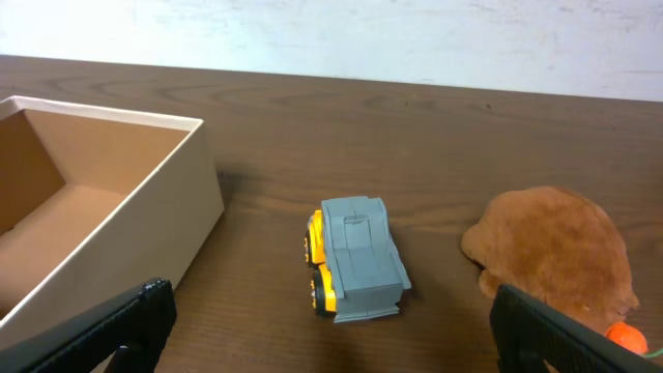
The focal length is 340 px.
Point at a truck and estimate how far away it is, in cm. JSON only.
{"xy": [359, 281], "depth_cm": 20.7}
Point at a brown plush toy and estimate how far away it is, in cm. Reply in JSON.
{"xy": [544, 241], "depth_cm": 22.6}
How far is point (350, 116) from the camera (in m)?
0.49
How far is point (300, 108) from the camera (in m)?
0.51
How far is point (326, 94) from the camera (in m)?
0.54
